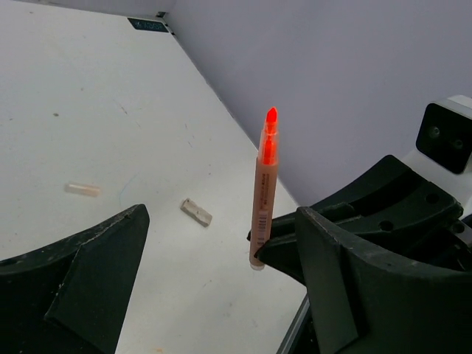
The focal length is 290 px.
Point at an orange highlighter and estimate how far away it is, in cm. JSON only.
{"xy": [268, 156], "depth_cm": 13.6}
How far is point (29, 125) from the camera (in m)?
0.38
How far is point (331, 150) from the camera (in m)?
0.67
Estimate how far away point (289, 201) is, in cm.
68.8
